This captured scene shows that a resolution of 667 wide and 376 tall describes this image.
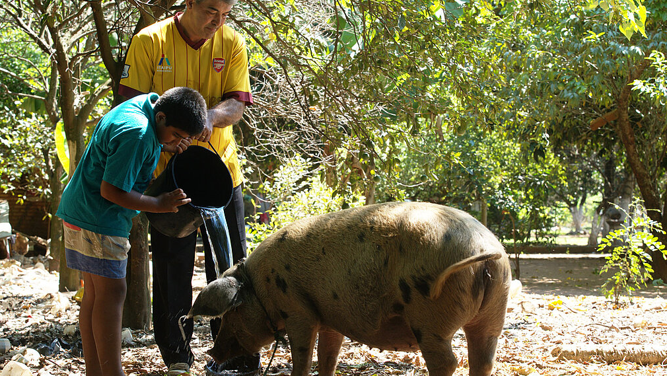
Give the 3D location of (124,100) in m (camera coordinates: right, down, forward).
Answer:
(-1.35, -0.56, 3.94)

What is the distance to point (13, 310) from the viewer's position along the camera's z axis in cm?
666

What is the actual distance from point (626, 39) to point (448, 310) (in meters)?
8.78

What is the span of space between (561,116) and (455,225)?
8.91m

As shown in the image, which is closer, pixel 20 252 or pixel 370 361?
pixel 370 361

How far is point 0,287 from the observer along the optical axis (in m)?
8.50

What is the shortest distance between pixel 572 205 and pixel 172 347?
22255mm

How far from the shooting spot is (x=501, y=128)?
11.9m

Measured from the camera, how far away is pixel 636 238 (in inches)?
291

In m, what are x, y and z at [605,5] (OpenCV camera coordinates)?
(1.87, -1.25, 4.18)

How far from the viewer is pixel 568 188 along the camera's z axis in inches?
857

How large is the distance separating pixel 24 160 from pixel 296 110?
890 cm

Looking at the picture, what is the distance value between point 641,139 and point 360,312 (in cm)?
1162

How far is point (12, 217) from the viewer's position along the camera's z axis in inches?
634

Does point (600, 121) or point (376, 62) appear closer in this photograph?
point (376, 62)

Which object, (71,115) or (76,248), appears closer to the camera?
(76,248)

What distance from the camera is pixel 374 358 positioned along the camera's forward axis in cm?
468

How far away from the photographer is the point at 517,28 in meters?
11.4

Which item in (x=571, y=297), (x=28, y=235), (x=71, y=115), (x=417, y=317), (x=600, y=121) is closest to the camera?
(x=417, y=317)

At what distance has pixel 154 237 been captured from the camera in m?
4.06

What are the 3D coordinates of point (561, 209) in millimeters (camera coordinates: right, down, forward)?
(11758, 1123, 31340)

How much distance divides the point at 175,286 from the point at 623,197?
16358 millimetres

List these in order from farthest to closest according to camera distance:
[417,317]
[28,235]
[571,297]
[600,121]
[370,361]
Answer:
[28,235]
[600,121]
[571,297]
[370,361]
[417,317]
